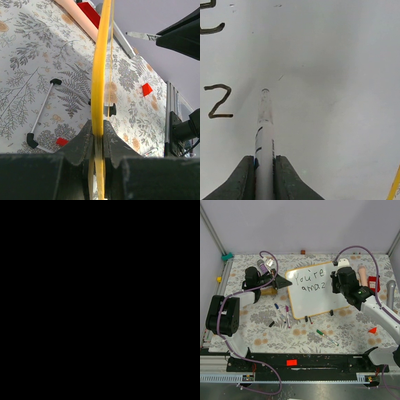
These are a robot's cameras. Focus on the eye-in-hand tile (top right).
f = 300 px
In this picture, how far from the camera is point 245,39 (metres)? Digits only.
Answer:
0.195
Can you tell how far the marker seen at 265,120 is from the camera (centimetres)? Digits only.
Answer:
15.8
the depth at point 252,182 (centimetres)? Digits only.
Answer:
10.8
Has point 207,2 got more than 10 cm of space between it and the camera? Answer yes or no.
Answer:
Yes.
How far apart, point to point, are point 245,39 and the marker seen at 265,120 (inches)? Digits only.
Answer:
2.5
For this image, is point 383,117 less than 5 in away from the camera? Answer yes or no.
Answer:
No.
